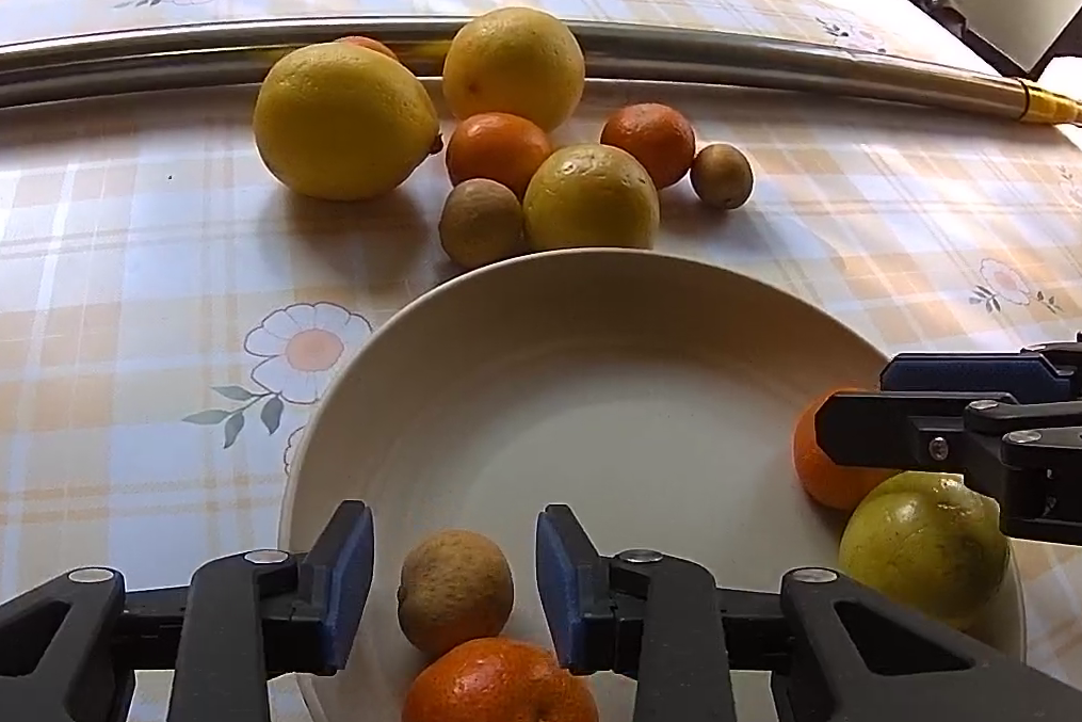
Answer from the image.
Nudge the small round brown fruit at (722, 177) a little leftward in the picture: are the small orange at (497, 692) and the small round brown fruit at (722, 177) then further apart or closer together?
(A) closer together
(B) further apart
A
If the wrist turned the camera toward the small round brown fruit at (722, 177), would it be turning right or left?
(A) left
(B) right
B
